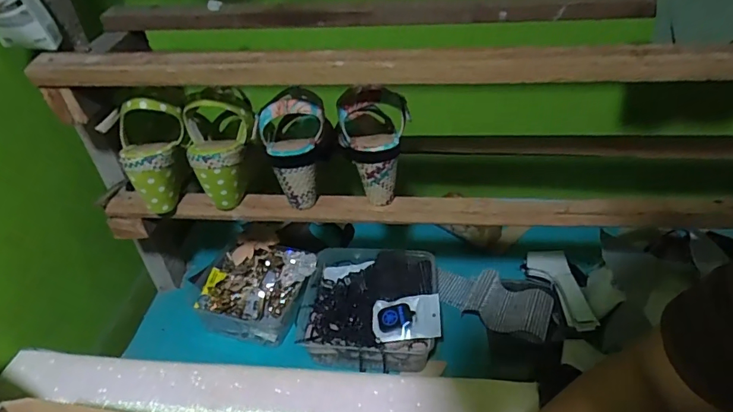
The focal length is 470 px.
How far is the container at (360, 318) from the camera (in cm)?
73.8
